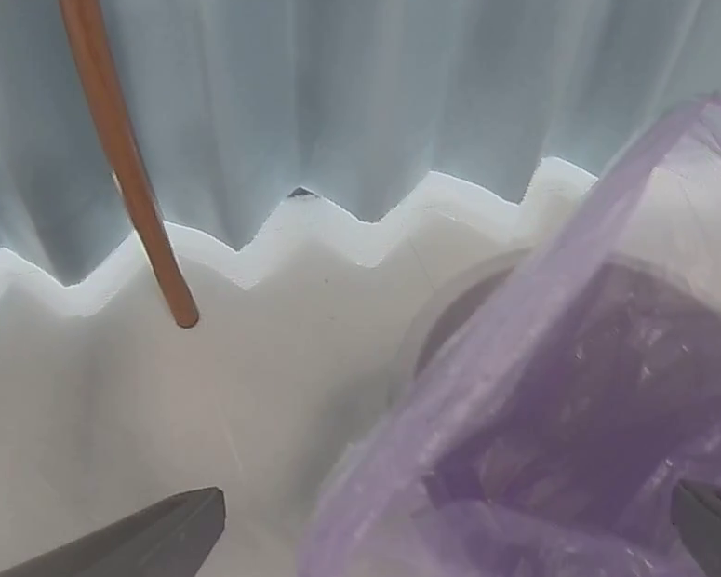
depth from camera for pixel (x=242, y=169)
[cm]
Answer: 52.2cm
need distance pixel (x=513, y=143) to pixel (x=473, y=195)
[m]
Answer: 0.121m
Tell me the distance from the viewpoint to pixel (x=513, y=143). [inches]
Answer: 23.6in
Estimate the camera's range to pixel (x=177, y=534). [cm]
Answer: 8.2cm
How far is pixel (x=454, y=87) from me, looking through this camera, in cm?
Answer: 58.3cm
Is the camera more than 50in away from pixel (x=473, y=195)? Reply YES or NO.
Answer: NO
